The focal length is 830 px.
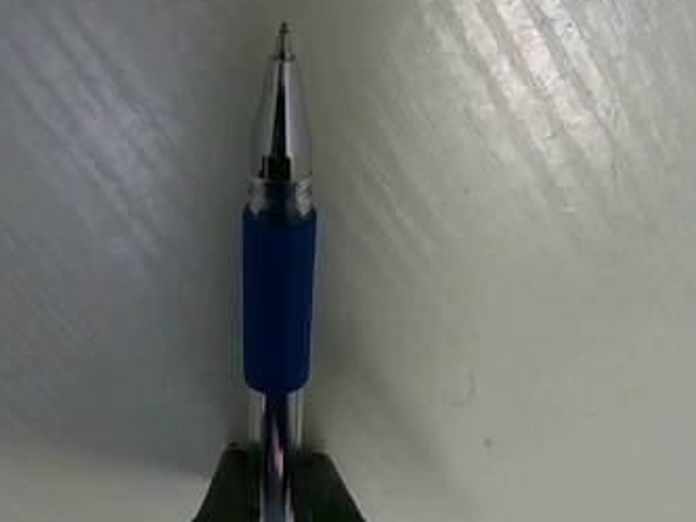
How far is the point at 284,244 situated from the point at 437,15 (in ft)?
0.12

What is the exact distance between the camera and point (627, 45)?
0.362ft

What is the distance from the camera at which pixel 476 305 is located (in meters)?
0.13

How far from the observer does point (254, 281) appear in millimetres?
118

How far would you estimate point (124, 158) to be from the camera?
11.4 centimetres

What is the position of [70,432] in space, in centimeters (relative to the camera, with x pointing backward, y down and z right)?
(-14.0, 3.0, -4.9)

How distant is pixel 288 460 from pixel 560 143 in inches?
2.53

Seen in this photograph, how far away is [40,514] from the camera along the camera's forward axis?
0.494ft

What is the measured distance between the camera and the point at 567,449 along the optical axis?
14.8cm

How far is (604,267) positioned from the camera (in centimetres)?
12.8

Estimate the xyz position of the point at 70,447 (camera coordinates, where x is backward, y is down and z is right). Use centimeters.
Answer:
(-14.2, 3.3, -5.0)

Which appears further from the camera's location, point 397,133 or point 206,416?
point 206,416

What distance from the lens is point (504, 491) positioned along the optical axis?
0.502 ft

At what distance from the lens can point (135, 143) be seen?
11.3 centimetres

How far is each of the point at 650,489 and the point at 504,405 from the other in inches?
1.47

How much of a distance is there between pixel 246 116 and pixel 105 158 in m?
0.02

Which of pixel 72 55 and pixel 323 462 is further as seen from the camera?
pixel 323 462

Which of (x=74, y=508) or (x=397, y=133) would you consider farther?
(x=74, y=508)

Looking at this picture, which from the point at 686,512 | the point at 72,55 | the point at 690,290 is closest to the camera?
the point at 72,55

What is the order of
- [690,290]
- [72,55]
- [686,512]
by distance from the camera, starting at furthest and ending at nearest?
[686,512]
[690,290]
[72,55]

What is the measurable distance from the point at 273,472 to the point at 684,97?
0.08 m

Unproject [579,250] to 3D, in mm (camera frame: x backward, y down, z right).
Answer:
(-126, -1, 34)
